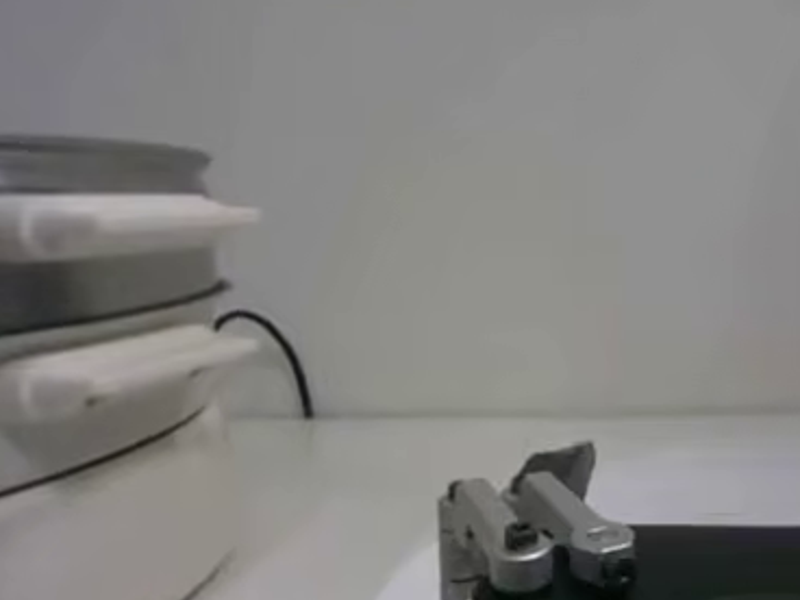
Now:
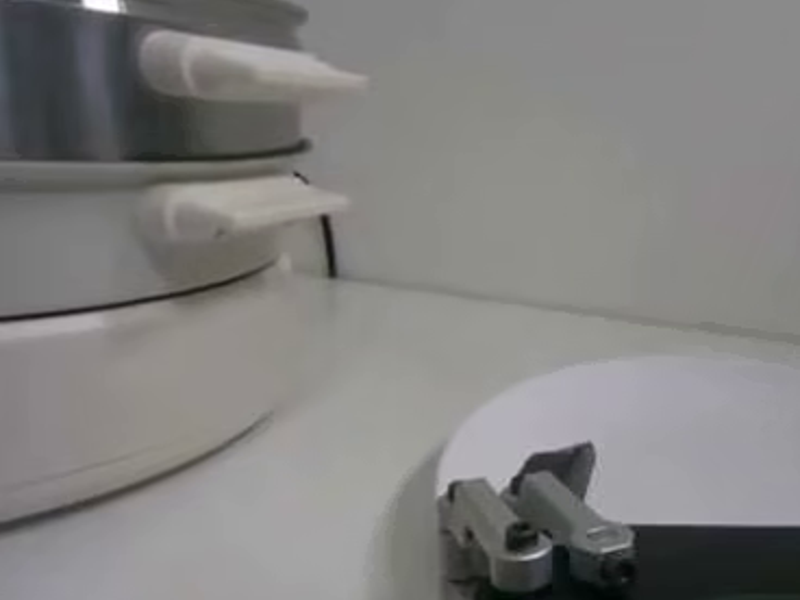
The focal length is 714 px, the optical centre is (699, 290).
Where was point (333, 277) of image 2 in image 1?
[305, 415]
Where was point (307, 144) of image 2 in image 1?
[225, 285]
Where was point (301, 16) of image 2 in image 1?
[198, 158]
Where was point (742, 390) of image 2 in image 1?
[727, 478]
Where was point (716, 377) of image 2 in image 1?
[696, 467]
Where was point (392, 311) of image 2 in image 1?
[365, 443]
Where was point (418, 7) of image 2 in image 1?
[358, 131]
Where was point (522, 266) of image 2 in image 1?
[499, 374]
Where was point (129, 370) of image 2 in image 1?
out of view
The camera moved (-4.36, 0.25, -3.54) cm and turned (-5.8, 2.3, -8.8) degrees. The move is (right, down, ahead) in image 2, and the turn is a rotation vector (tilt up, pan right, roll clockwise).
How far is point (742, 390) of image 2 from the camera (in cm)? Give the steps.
Match in image 1: (727, 478)
Lens distortion: small
Corrected for the turn = (727, 478) rotated by (5.8, -2.3, 8.8) degrees = (675, 403)
Parallax in x = 675 - 742 = -67 px
Pixels from centre = 675 - 699 = -24 px
Depth = (focal length * move right - pixels from centre * move ahead) / parallax = (714 * (-4.36) - (-24) * (-3.54)) / (-67) = (-3113.04 - 84.96) / (-67) = -3198 / (-67) = 47.7 cm
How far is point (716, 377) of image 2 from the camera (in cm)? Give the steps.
Match in image 1: (696, 467)
Lens distortion: small
Corrected for the turn = (696, 467) rotated by (5.8, -2.3, 8.8) degrees = (647, 388)
Parallax in x = 647 - 716 = -69 px
Pixels from centre = 647 - 699 = -52 px
Depth = (focal length * move right - pixels from centre * move ahead) / parallax = (714 * (-4.36) - (-52) * (-3.54)) / (-69) = (-3113.04 - 184.08) / (-69) = -3297.12 / (-69) = 47.8 cm
